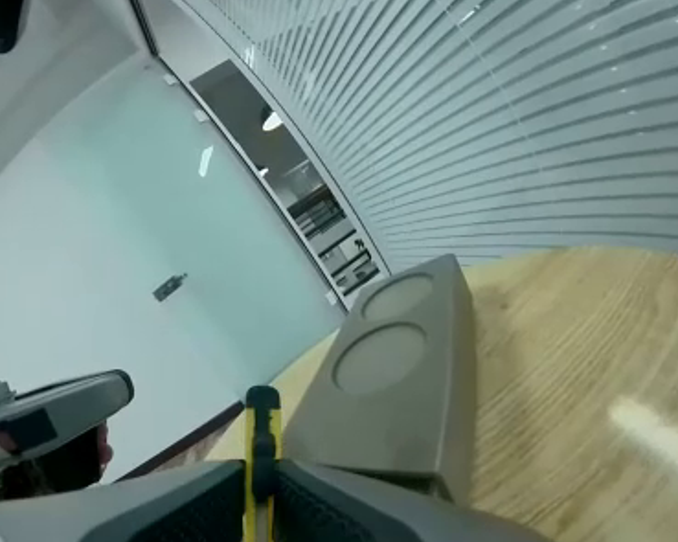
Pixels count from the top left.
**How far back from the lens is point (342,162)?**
783 mm

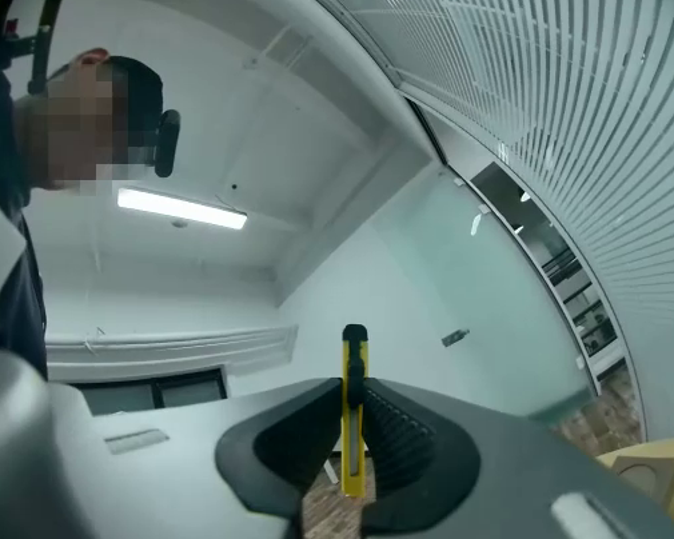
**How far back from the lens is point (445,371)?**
1465 mm

